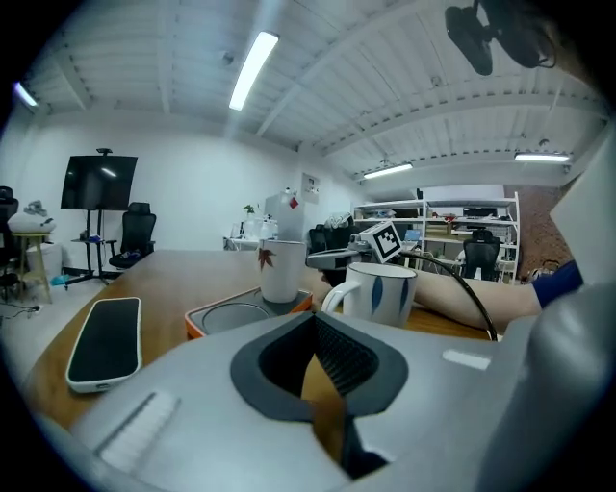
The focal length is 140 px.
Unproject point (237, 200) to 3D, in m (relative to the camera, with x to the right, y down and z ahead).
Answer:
(-1.278, -0.734, 2.333)

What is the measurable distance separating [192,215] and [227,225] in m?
0.60

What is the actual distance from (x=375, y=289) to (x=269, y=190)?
2896mm

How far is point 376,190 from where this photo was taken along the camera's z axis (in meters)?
4.08

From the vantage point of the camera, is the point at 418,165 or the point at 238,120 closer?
the point at 238,120

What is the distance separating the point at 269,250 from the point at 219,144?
9.621ft

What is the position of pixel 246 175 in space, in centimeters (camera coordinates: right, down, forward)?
(-115.6, -122.1, 238.8)

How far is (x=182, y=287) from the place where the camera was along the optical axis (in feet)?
0.78

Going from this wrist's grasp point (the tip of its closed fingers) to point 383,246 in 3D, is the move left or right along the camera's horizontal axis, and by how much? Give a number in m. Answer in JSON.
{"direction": "right", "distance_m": 0.133}

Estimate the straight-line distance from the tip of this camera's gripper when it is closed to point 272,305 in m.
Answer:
0.12

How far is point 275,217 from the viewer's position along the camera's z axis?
2251mm

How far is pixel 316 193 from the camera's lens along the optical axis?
126.31 inches

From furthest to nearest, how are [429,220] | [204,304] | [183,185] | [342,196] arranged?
[342,196] > [429,220] > [183,185] > [204,304]

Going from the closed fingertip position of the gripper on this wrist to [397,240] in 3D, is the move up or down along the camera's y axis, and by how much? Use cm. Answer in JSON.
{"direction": "up", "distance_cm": 5.6}

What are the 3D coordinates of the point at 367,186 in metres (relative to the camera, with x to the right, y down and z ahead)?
(1.802, -1.769, 4.301)

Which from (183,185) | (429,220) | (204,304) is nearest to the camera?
(204,304)

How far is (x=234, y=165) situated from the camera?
223.1 centimetres

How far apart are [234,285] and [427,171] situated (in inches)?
181.45

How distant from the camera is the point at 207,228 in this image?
2.07m

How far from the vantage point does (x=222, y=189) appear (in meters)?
2.16

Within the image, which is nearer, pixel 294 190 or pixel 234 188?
pixel 234 188

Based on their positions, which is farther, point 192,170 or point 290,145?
point 290,145

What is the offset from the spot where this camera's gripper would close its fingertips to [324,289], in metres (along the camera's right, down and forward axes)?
(0.028, 0.067, 0.245)

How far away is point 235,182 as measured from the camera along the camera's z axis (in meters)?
2.28

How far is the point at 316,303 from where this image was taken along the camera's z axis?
27.1cm

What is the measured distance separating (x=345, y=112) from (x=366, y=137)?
60.3 cm

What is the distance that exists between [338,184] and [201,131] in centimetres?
323.5
